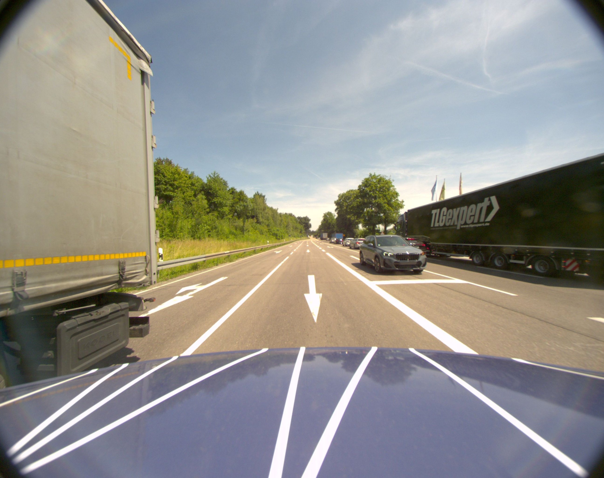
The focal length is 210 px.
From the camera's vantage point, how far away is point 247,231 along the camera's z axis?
50.2 meters

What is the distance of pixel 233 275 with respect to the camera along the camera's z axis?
10328 mm

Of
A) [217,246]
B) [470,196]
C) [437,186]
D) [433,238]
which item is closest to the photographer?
[470,196]

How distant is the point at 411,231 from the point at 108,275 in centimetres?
2101

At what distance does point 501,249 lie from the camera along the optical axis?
380 inches

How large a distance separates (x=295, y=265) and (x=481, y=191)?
1073cm

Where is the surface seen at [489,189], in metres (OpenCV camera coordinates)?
(9.17, -2.56, 10.43)

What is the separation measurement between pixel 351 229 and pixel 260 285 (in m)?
70.3

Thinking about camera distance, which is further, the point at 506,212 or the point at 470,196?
the point at 470,196

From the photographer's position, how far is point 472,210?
37.8ft

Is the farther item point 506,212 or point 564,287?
point 506,212

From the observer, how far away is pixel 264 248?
28.4m

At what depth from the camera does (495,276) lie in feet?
28.6

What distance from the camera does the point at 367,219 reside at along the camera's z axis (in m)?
49.4

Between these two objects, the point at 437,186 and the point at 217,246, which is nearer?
the point at 217,246

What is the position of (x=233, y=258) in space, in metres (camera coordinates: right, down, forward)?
(-5.48, 1.35, 16.66)

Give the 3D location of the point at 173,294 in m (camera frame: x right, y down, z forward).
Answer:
(-4.18, 1.71, 6.85)

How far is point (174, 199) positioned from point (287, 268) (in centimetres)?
3678

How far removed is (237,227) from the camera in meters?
50.5

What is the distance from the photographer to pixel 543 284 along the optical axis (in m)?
7.13

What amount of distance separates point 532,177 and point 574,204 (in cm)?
195

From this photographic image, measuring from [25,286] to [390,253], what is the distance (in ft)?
28.6

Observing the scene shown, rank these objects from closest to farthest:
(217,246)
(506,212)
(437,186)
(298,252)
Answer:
(506,212) < (217,246) < (298,252) < (437,186)
